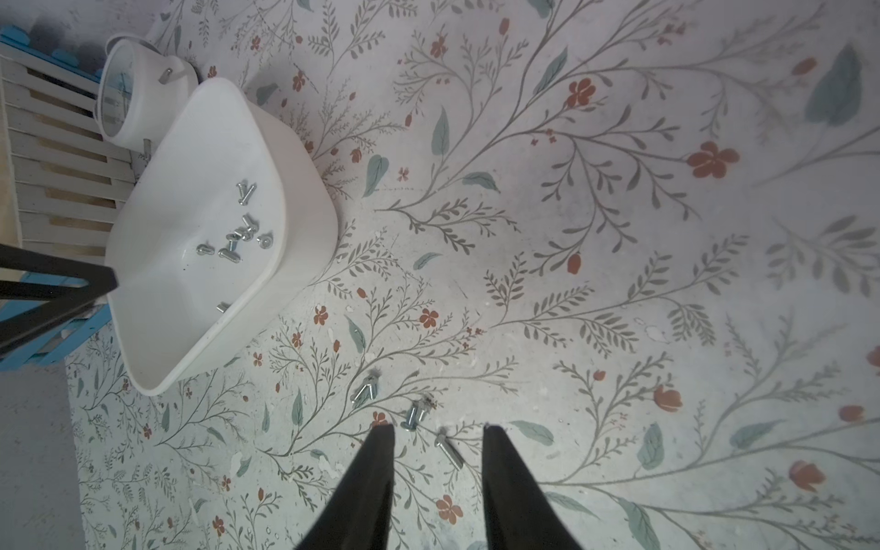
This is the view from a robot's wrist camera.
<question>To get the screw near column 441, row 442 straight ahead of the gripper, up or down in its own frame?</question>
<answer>down</answer>
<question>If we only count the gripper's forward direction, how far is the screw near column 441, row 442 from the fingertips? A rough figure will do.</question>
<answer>8 centimetres</answer>
